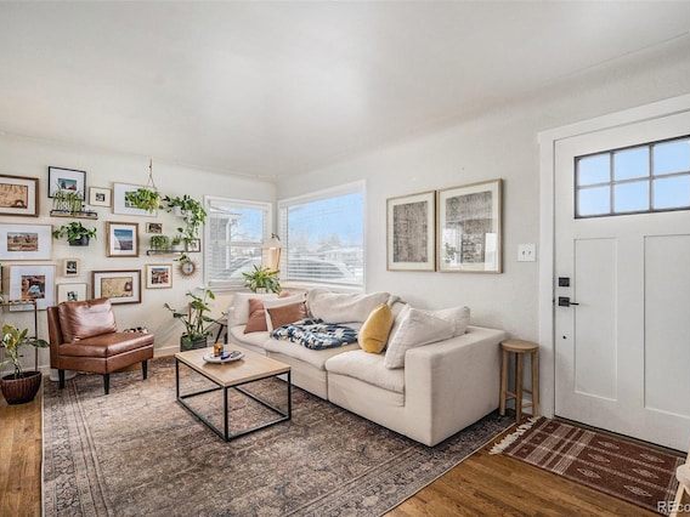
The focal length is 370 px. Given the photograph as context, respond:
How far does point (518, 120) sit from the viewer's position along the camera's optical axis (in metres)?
3.08

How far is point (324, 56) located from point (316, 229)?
3140 millimetres

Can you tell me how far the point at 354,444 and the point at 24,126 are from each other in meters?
4.15

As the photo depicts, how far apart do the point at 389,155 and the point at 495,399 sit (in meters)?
2.68

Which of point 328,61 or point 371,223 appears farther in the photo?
point 371,223

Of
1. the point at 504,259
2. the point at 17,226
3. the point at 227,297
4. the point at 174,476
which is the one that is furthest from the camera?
the point at 227,297

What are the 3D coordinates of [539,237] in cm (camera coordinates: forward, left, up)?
(294, -155, 17)

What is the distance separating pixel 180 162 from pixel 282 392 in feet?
10.6

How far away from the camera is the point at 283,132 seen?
374 centimetres

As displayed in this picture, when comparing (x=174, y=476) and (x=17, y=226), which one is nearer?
(x=174, y=476)

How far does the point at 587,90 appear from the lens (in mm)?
2699

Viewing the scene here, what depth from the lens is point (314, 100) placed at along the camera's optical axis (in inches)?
117

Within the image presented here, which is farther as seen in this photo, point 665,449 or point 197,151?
point 197,151

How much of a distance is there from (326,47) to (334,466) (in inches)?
98.5

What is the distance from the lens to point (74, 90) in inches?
110

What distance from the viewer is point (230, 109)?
3169mm

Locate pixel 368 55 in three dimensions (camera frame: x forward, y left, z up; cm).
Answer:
(229, -15, 125)

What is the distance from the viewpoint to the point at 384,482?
2.07m

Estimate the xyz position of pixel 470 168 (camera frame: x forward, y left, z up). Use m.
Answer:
(3.41, -1.16, 0.83)

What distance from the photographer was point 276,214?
19.6 ft

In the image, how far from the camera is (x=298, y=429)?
2.72 metres

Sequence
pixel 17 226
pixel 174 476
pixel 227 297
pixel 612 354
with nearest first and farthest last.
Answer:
1. pixel 174 476
2. pixel 612 354
3. pixel 17 226
4. pixel 227 297

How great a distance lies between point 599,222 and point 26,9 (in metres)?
3.68
